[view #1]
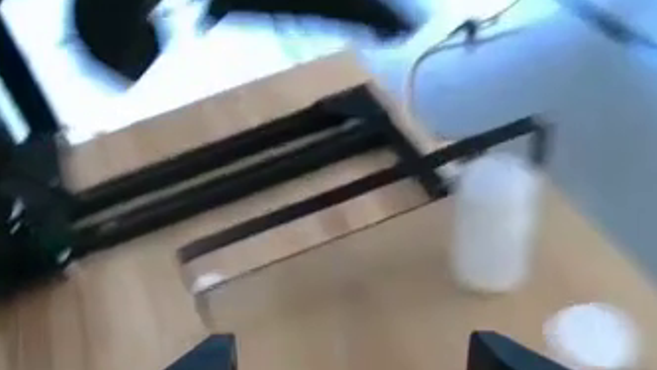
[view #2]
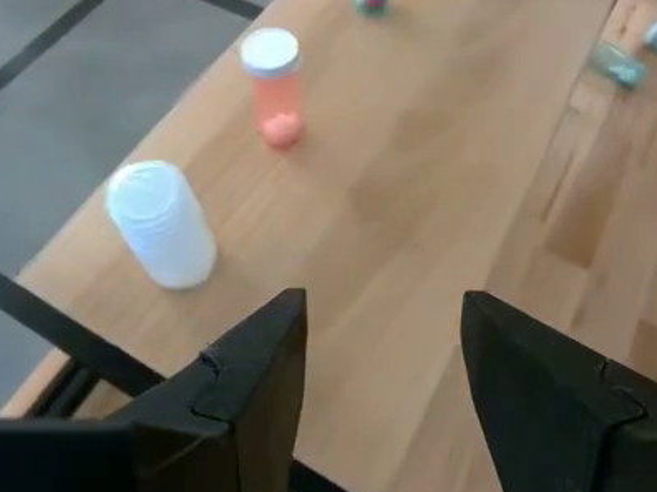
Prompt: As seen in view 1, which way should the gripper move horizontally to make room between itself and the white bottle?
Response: Left.

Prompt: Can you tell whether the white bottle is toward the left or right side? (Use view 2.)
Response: Left.

